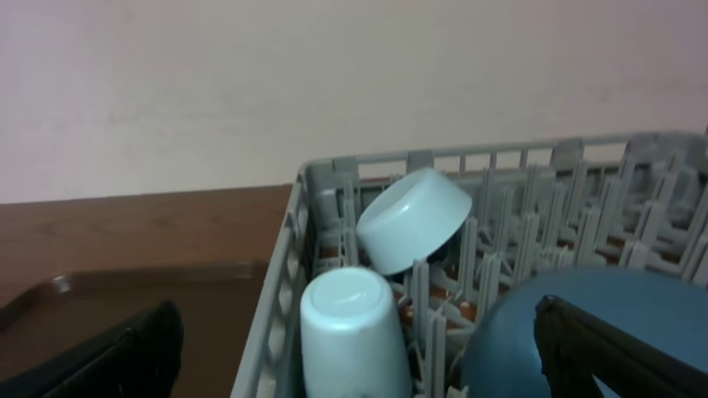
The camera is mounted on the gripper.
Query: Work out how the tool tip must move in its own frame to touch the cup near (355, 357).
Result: right 0.2 centimeters / down 9.6 centimeters / forward 7.5 centimeters
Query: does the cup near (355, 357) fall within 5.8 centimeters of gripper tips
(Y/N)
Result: N
